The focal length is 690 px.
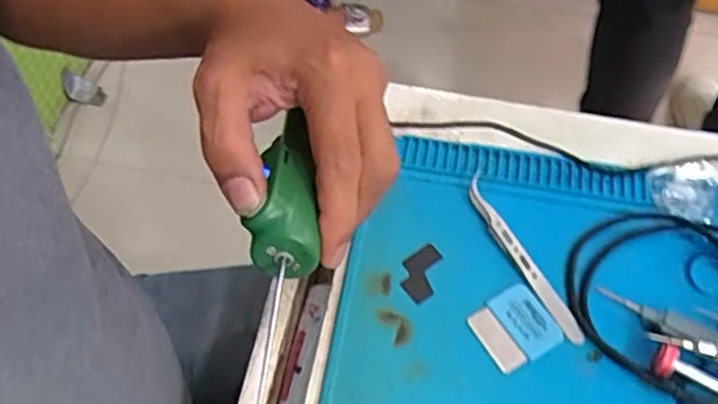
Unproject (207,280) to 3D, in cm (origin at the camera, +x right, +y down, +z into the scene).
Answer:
(-13.2, 6.8, 60.0)

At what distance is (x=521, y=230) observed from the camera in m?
0.413

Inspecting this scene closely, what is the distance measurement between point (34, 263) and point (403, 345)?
0.622 feet

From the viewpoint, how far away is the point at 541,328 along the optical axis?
1.242 ft

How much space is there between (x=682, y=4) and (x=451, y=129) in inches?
26.70

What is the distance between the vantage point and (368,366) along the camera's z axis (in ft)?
1.222

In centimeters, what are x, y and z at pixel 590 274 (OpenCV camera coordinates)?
(13.4, 4.2, 40.0)

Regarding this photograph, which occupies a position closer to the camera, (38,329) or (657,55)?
(38,329)

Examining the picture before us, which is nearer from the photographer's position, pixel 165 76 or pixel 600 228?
pixel 600 228

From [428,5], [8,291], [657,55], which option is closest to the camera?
[8,291]

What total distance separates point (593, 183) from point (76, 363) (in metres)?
0.312

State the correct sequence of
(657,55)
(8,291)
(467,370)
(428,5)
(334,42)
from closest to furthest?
(8,291), (334,42), (467,370), (657,55), (428,5)

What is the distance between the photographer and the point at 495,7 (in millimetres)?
1614

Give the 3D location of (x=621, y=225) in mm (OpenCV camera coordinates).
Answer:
(157, 14, 414)

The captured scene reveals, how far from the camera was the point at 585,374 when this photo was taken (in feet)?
1.209

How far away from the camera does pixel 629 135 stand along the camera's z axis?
0.453 meters

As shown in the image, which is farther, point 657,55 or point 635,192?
point 657,55

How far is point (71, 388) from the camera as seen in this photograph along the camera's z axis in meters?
0.314

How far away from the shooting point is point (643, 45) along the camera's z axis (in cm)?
104.3

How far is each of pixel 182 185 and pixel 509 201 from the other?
3.507 ft

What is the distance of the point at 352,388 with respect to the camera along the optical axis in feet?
1.202

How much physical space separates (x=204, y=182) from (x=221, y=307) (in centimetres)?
86.0

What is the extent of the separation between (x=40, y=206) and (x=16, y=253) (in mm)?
28
